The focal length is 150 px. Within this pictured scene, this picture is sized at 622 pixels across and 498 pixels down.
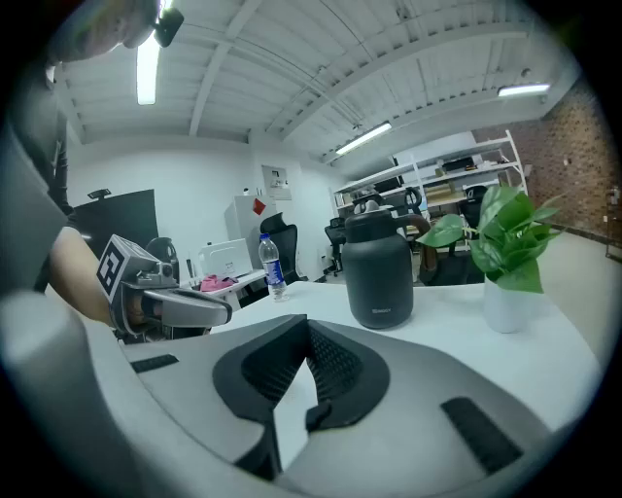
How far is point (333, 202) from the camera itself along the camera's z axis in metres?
3.41

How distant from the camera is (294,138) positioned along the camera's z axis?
97.10 inches

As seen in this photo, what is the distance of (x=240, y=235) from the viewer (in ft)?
4.78

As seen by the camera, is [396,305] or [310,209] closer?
[396,305]

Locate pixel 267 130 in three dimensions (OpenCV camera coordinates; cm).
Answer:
(-72.6, -197.5, 212.0)

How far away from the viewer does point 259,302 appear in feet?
1.64

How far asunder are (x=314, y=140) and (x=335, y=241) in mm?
2133

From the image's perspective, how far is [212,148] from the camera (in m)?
1.66

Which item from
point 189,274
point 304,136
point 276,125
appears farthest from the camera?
point 304,136

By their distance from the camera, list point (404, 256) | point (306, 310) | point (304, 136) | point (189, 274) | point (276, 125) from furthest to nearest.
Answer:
point (304, 136), point (276, 125), point (189, 274), point (306, 310), point (404, 256)

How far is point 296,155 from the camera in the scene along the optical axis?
8.737 feet

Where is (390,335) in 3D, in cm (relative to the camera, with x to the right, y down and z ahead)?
(14.5, 16.3, 21.9)

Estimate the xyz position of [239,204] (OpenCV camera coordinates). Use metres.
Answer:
(-0.756, -0.428, 1.466)

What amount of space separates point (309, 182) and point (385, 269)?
2.98 m

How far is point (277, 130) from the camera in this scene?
2.21 m

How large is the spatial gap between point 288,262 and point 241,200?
0.86 m

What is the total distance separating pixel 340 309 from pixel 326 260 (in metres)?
2.69

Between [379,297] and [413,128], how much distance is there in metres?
3.78

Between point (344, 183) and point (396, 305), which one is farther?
point (344, 183)

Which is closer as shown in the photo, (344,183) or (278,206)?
(278,206)

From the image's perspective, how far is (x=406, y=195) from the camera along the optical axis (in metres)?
1.10

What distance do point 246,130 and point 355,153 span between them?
2.55m

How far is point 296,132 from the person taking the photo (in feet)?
7.52
